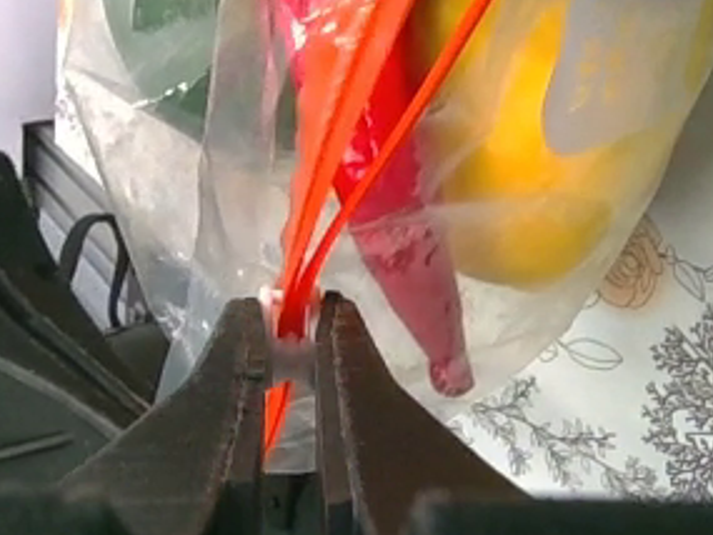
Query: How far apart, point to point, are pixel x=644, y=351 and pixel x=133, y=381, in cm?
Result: About 13.8cm.
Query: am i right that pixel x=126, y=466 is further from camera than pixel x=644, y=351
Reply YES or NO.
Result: NO.
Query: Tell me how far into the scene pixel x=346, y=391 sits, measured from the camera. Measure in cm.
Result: 10.7cm from the camera.
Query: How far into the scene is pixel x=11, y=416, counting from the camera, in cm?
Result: Approximately 22.8cm.
